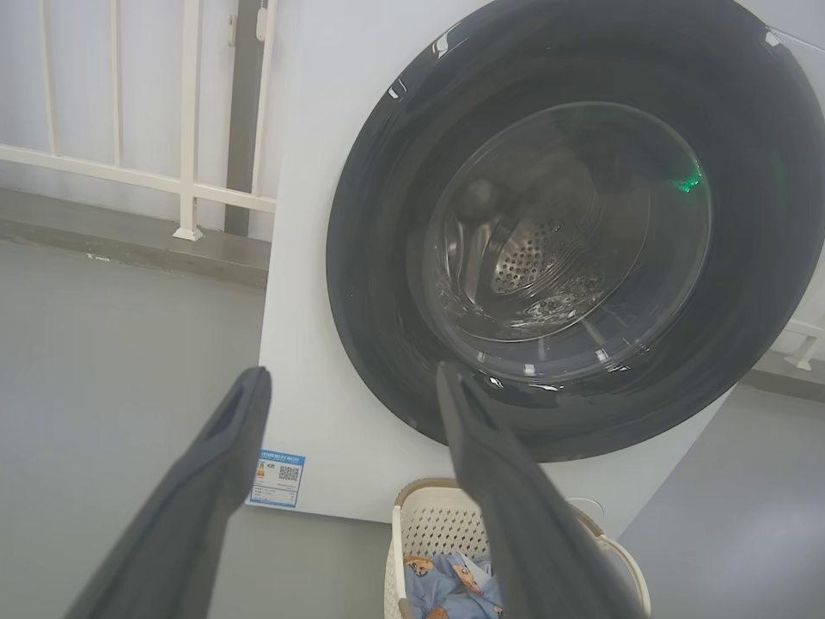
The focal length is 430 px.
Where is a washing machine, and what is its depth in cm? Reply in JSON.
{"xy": [582, 168], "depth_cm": 41.4}
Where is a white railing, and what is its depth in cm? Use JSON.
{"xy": [165, 183], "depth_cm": 112.5}
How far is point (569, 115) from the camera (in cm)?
37.2
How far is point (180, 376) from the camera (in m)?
0.796
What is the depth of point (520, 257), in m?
0.469
